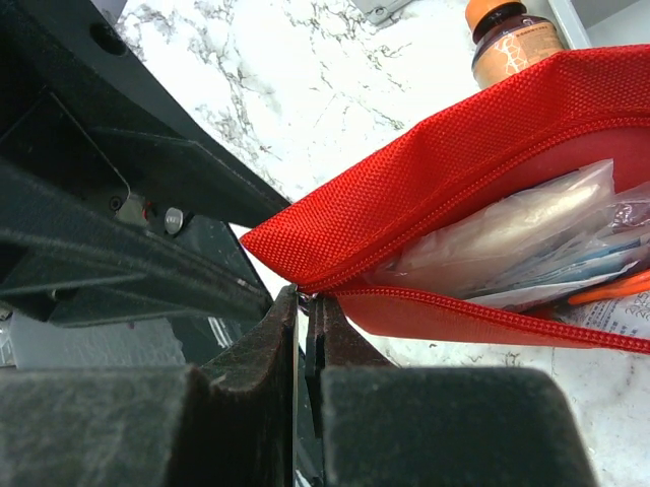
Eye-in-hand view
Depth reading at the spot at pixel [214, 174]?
4.8 inches

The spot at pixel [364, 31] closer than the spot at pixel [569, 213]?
no

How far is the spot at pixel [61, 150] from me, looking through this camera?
5.1 inches

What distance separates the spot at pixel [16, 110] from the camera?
4.5 inches

